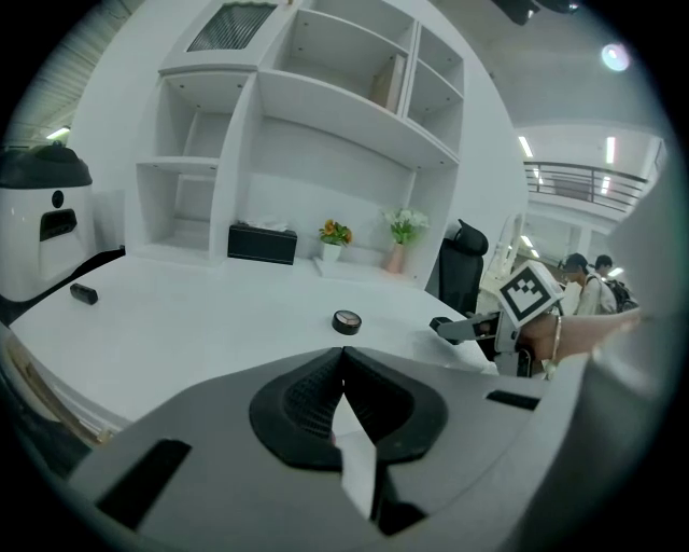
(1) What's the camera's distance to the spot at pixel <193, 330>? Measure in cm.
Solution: 16.4
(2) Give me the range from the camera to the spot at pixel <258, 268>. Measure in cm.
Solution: 42.0
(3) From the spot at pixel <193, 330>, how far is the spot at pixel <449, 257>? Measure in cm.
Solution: 103.3
